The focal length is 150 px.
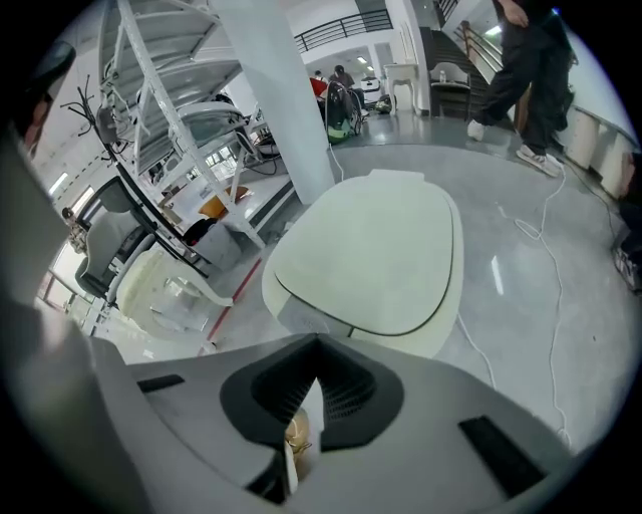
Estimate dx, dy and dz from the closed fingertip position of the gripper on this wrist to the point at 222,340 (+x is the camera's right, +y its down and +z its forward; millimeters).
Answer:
(-437, 329, 455)

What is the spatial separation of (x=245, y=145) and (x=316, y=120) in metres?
0.421

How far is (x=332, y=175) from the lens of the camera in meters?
0.927

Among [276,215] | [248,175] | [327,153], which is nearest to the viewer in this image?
[327,153]

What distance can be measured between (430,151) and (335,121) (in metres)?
0.558

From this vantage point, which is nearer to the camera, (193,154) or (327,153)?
(193,154)

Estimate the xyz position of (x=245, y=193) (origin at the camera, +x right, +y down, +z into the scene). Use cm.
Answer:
(-55.6, -46.5, 100.5)

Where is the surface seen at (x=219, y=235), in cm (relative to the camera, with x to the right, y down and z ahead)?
(-52.8, -10.9, 70.1)

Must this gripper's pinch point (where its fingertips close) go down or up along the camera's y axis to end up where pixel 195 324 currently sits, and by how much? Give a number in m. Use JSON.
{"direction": "down", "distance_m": 0.328}

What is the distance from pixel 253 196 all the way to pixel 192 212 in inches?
30.41

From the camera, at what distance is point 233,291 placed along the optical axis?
28.15 inches

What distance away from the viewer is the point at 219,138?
516 mm

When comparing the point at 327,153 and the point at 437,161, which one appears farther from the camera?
the point at 327,153

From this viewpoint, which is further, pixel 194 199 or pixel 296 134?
pixel 194 199

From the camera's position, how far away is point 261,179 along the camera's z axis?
1144mm

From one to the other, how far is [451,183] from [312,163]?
2.574ft

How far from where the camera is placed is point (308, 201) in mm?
985

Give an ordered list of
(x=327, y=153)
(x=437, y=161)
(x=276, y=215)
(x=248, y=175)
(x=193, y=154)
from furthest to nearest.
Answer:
1. (x=248, y=175)
2. (x=276, y=215)
3. (x=327, y=153)
4. (x=437, y=161)
5. (x=193, y=154)

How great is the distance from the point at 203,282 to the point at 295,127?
0.838m

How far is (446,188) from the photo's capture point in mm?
655

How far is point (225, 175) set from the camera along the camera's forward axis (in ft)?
4.565

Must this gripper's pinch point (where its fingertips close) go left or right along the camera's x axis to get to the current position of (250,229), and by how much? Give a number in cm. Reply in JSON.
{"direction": "left", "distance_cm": 36.0}

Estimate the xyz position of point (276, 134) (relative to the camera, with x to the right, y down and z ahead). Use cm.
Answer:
(-23.7, -65.5, 66.6)

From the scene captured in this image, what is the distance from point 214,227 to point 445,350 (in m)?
1.085

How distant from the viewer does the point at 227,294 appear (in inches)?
28.14

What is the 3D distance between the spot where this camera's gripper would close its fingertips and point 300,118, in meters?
0.894

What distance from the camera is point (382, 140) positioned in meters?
0.723
